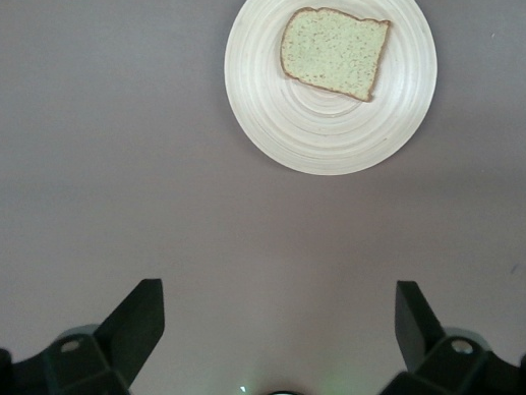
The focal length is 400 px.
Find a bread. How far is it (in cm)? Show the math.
Pixel: (334, 54)
Opposite edges: (283, 36), (378, 62)
Size in the image = √((378 − 283)² + (62 − 36)²) = 98 px
True size ≈ 14.1 cm
Depth = focal length × true size ÷ size in the image = 400 × 14.1 ÷ 98 = 57.6 cm
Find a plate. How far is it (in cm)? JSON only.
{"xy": [282, 110], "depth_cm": 60.2}
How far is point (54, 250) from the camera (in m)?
0.67
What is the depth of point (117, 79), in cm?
61.2
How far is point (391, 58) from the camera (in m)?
0.57
